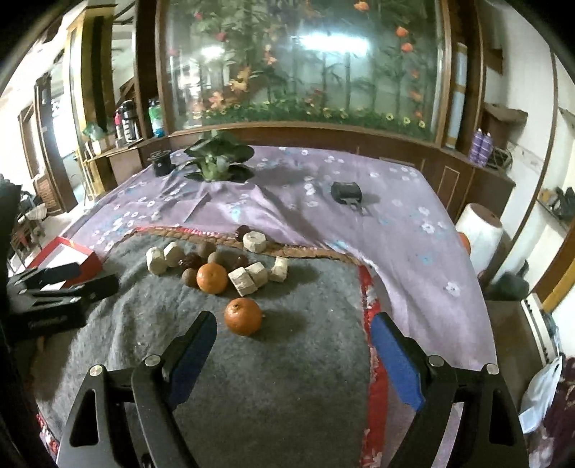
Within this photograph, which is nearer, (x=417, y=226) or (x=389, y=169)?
(x=417, y=226)

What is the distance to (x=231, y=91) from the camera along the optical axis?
3.456 feet

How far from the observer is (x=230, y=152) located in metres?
0.400

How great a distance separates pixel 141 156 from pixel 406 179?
1636mm

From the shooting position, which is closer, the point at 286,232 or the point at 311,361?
the point at 311,361

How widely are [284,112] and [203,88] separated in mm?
578

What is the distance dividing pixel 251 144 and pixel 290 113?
312 mm

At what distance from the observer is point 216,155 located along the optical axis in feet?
1.323

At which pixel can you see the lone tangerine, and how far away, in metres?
(242, 315), 0.180 metres

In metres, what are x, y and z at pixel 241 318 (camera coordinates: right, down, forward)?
(-0.041, 0.053, 0.179)

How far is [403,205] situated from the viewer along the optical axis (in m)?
0.372

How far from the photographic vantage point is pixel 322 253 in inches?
10.14

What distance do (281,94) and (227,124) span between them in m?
0.391

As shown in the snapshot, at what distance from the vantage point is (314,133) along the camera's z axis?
1.137m

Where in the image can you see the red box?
(67, 255)

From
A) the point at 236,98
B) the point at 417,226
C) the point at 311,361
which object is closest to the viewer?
the point at 311,361

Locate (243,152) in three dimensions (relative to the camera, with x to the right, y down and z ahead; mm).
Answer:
(-96, -214, 416)

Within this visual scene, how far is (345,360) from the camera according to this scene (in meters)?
0.173

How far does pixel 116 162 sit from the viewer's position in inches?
49.04
